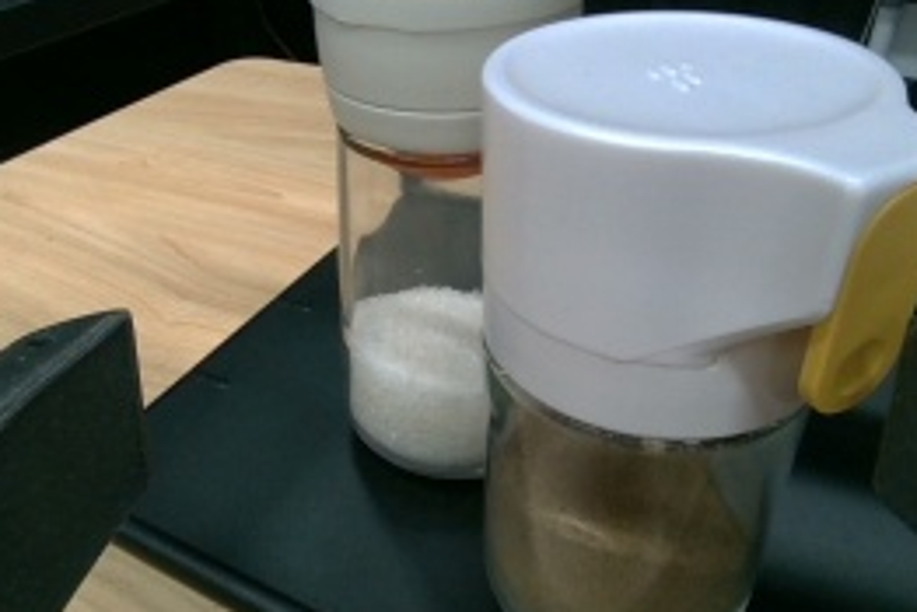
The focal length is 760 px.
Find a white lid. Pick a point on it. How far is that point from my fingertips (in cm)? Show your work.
Where the fingertips would meet: at (499, 327), depth ≈ 11.2 cm
White lid: at (705, 138), depth ≈ 9.0 cm
Forward = object depth − fingertip depth = 9.0 − 11.2 = -2.2 cm
Right of the fingertips ≈ 2.3 cm
Down from the fingertips ≈ -2.4 cm
Straight-line distance = √(forward² + right² + down²) = √((-2.2)² + 2.3² + (-2.4)²) = 4.0 cm
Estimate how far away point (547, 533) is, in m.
0.142
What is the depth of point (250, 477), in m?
0.217
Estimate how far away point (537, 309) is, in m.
0.114
